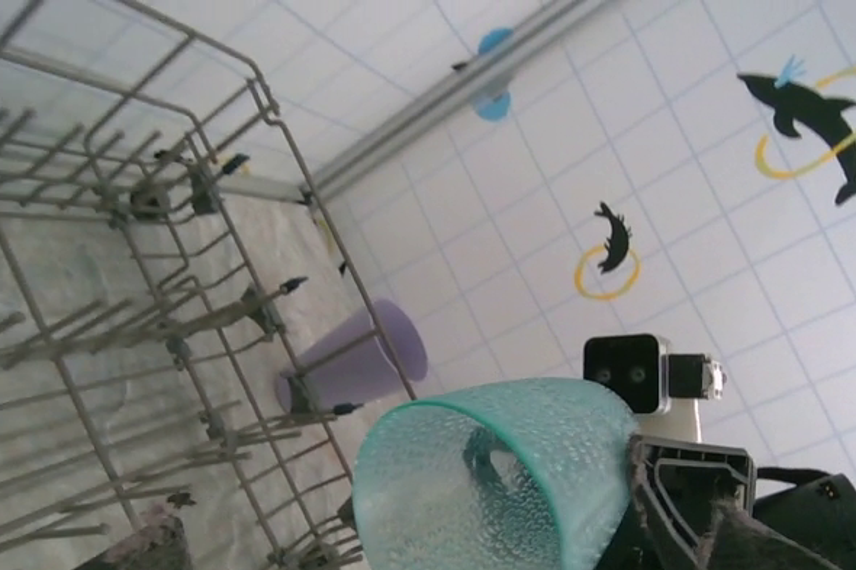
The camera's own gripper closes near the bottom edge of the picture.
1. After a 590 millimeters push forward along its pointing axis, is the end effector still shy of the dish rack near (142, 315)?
No
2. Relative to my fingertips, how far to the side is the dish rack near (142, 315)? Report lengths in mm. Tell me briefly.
226 millimeters to the left, roughly.
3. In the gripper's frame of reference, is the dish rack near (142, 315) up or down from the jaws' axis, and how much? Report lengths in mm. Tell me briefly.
Go 97 millimeters down.
